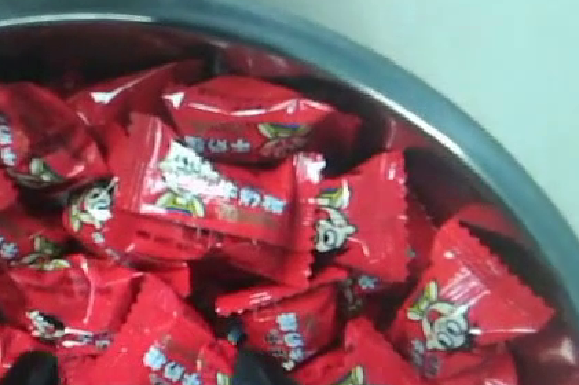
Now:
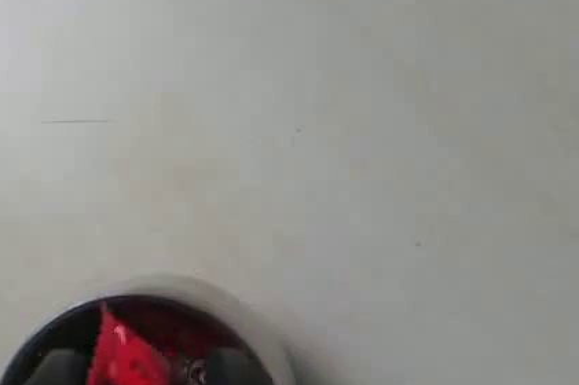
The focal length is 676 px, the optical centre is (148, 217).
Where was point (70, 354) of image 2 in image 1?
on the gripper
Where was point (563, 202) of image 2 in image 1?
out of view
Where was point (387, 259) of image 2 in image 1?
out of view
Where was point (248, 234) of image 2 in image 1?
out of view
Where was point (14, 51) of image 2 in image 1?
out of view
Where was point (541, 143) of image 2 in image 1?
out of view
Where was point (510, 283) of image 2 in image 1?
out of view
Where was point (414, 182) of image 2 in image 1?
out of view
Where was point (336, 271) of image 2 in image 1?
out of view
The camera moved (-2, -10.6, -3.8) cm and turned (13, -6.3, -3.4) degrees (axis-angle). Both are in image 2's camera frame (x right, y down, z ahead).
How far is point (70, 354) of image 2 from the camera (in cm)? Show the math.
Same point in image 1: it moves with the camera, so can't triangulate
Depth: about 11.2 cm
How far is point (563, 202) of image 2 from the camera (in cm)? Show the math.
Same point in image 1: out of view, so can't triangulate
Depth: about 20.9 cm
